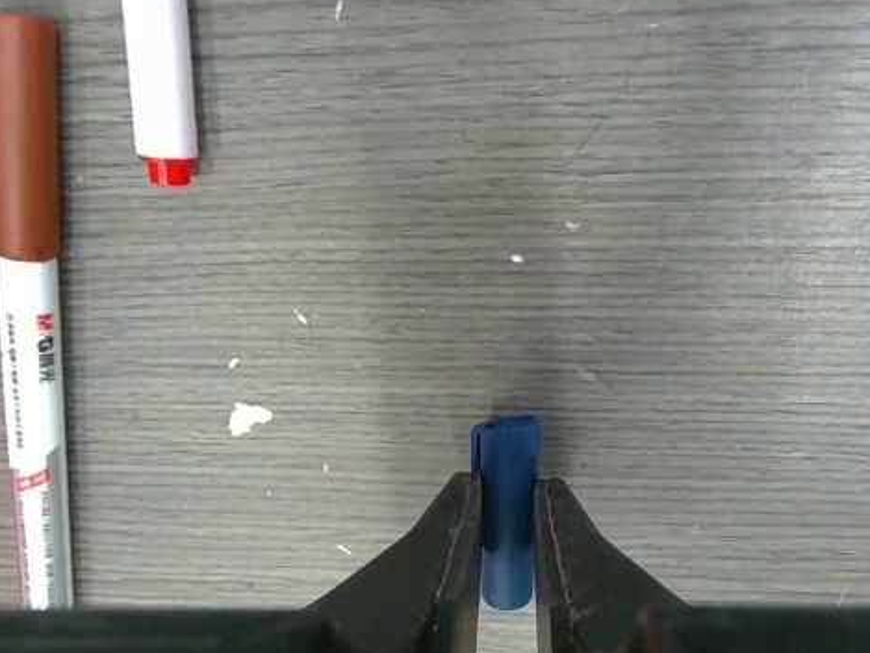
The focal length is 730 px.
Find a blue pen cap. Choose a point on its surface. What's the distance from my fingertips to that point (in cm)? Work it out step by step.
Where the fingertips would meet: pixel (508, 490), depth ≈ 14.9 cm
Blue pen cap: pixel (505, 442), depth ≈ 14.0 cm
Forward = object depth − fingertip depth = 14.0 − 14.9 = -0.9 cm
Right of the fingertips ≈ 0.0 cm
Down from the fingertips ≈ -1.0 cm
Straight-line distance = √(forward² + right² + down²) = √((-0.9)² + 0.0² + (-1.0)²) = 1.3 cm
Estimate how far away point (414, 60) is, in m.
0.123
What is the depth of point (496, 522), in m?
0.143
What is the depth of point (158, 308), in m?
0.146
